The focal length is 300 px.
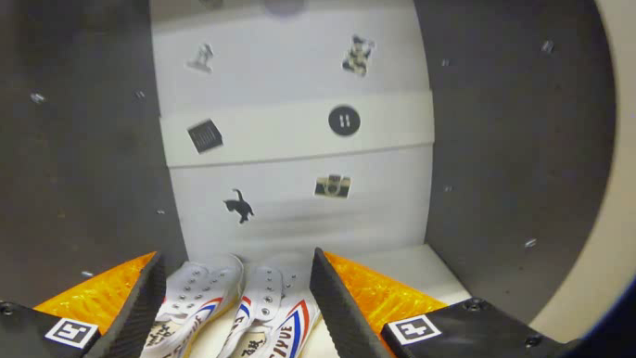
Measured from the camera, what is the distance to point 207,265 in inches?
13.51

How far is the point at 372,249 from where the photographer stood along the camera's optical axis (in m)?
0.398

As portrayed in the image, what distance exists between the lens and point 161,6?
0.278 metres

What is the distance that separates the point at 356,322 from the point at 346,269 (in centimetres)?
4.4

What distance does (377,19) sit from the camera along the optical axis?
1.027 ft

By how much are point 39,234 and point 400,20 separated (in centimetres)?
42.9

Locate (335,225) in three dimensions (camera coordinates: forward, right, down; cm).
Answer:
(38.1, 2.3, 6.8)

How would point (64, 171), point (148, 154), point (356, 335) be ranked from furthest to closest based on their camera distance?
point (148, 154) > point (64, 171) > point (356, 335)

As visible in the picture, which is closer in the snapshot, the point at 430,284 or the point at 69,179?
the point at 69,179

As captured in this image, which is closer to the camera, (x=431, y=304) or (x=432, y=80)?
(x=431, y=304)

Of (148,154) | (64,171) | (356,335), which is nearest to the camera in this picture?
(356,335)

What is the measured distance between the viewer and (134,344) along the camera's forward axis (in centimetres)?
8.0

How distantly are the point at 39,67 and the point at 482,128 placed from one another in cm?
37.2

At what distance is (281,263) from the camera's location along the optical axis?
14.38 inches

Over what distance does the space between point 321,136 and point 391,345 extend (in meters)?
0.290

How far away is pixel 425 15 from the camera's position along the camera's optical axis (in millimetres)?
297

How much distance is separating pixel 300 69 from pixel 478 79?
19.5 cm

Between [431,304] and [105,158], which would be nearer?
[431,304]

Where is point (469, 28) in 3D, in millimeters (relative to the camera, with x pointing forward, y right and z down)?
(229, 155, -149)

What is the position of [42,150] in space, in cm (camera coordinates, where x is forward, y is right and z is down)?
(14.0, -18.1, -1.5)

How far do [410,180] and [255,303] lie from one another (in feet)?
0.790

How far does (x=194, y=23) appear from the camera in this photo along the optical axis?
0.954 feet

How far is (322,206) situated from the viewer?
14.62 inches
